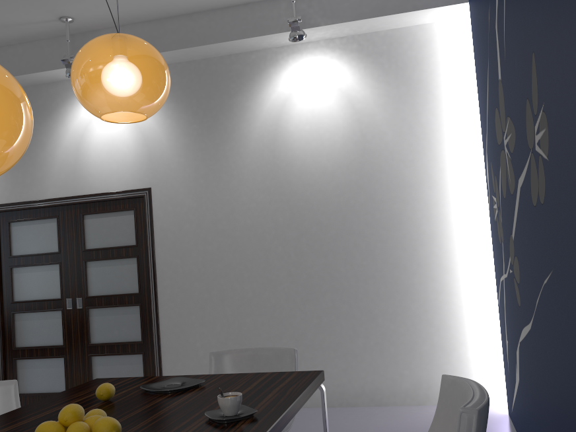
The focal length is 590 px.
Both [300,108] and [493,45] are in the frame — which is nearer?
[493,45]

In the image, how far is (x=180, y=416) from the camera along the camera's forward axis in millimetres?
1979

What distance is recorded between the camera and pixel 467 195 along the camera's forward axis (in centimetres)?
482

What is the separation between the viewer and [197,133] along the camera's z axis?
17.8 feet

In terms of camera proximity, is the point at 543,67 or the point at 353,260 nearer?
the point at 543,67

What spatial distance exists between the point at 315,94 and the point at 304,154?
0.53 metres

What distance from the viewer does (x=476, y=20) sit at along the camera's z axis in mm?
4157

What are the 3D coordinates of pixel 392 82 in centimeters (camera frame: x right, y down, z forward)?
(89, -114, 502)

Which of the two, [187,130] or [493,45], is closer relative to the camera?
[493,45]

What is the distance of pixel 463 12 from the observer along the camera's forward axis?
4806mm

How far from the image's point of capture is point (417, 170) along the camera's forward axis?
493cm

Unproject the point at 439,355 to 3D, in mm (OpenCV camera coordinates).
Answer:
(1254, 1155, 4796)

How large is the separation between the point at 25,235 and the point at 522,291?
4738mm

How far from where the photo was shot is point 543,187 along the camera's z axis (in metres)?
2.26

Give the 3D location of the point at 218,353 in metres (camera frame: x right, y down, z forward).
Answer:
(-0.39, 0.78, 3.31)

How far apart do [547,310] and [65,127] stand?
4840 mm

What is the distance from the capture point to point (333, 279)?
16.6 ft

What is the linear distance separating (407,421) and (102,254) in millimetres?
3169

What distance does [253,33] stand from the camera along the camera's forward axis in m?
5.03

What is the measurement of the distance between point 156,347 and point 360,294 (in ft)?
6.43

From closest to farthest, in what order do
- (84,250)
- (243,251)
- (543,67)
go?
(543,67) < (243,251) < (84,250)

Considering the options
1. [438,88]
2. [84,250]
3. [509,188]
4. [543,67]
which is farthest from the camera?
[84,250]

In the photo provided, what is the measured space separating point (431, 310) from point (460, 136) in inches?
57.8
